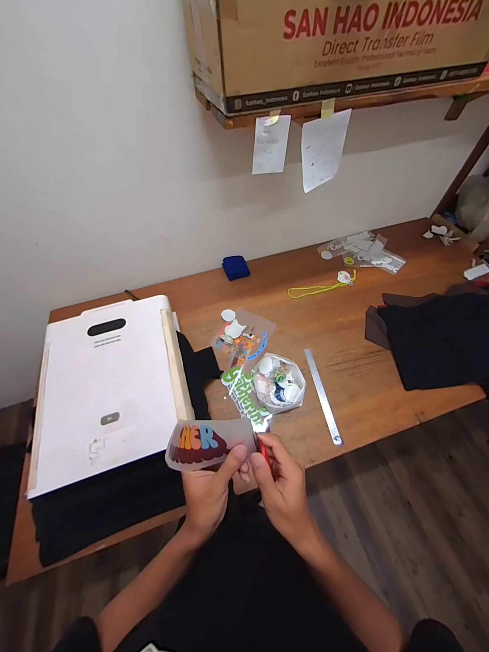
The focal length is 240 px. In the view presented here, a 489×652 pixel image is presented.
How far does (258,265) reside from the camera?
1.172 m

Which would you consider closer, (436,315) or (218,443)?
(218,443)

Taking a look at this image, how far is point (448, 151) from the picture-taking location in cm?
108.0

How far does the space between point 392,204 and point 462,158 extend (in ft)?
1.098

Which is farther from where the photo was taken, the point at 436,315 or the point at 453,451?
the point at 453,451

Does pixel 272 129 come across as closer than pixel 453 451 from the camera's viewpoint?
Yes

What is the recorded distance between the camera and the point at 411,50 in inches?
18.65

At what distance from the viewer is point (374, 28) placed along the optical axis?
0.430m

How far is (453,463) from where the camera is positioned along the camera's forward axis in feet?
4.651

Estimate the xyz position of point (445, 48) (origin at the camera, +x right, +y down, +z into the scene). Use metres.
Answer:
(0.418, -0.579, 0.490)

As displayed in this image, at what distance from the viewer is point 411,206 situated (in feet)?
4.093

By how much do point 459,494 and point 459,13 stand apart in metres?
1.940

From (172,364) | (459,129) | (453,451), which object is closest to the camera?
(172,364)

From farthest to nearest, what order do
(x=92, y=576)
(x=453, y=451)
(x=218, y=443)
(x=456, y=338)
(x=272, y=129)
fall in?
1. (x=453, y=451)
2. (x=92, y=576)
3. (x=456, y=338)
4. (x=272, y=129)
5. (x=218, y=443)

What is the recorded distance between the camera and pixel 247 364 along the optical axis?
89.6 cm

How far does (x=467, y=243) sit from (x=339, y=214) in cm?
66.7

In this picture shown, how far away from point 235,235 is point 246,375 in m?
0.665

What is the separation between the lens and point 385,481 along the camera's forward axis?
1363 mm

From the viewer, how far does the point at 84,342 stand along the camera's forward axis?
75.4cm

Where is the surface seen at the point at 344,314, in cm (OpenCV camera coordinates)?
(42.1, -5.1, 99.5)

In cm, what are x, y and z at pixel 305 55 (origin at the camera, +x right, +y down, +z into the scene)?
(11.1, -49.3, 42.9)

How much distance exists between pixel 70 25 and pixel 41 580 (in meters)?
2.037

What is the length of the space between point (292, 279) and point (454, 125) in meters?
0.904
